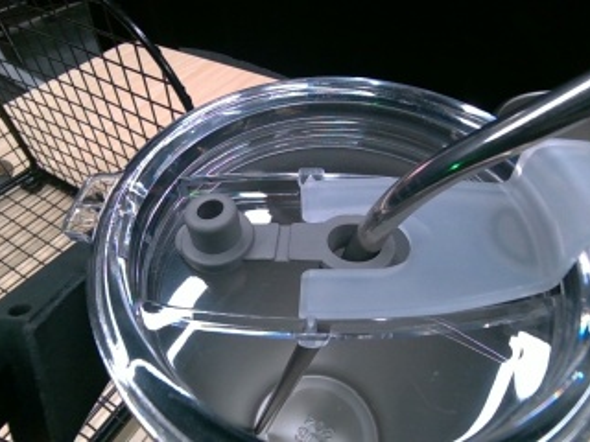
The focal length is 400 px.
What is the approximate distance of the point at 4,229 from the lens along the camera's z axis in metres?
0.282

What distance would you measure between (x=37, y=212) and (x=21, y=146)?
56mm

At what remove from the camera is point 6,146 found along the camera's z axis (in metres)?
0.351

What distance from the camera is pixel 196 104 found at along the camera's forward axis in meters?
0.390

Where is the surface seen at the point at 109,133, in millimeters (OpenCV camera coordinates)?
(-167, -79, 361)

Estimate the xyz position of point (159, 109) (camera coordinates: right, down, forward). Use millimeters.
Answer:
(-130, -107, 384)

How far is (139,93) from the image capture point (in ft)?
1.329

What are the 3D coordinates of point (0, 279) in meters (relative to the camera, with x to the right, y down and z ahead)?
(-0.186, 0.037, 0.254)

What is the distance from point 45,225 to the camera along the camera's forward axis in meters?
0.284

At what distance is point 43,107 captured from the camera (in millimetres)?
389

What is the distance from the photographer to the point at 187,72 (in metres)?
0.432

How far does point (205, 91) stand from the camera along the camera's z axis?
1.335 feet

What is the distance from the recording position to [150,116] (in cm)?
37.4
